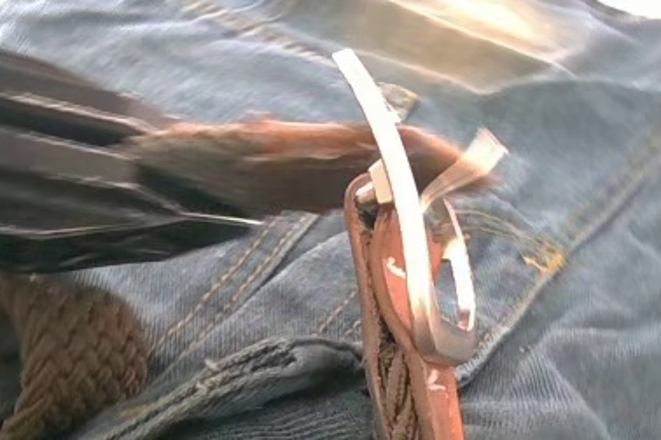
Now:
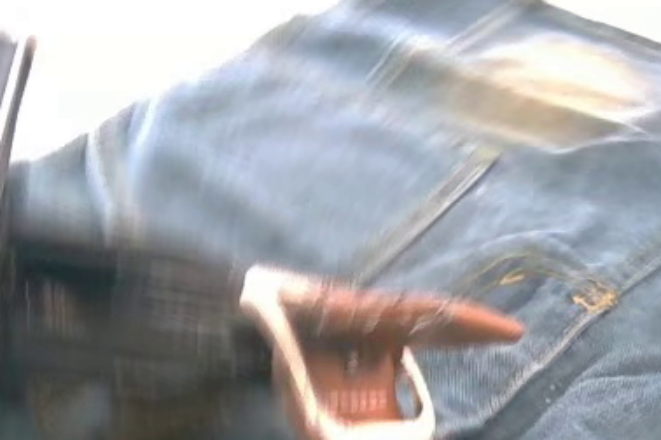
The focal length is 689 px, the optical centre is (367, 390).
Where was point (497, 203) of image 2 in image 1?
hidden
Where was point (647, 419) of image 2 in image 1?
[616, 393]
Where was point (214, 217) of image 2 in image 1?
hidden
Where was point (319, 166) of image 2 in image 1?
[220, 101]
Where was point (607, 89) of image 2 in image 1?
[519, 29]
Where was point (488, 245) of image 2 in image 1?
hidden
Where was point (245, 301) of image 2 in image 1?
moved
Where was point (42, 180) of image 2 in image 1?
out of view
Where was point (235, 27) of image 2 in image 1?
out of view
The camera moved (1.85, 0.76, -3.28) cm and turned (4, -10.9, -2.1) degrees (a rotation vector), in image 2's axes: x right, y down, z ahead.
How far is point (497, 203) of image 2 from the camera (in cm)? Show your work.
Same point in image 1: hidden, so can't triangulate
Depth ≈ 28.2 cm
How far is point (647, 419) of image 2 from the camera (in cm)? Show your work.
Same point in image 1: (616, 393)
Lens distortion: small
Corrected for the turn = (616, 393) rotated by (-4, 10.9, 2.1) degrees = (777, 457)
Disparity in x = 777 - 647 = 130 px
Pixels from centre = 777 - 367 = 410 px
Depth = (focal length × move right - pixels from centre × move ahead) / disparity = (689 × 1.85 - 410 × (-3.28)) / 130 = (1274.65 - (-1344.8)) / 130 = 2619.45 / 130 = 20.1 cm
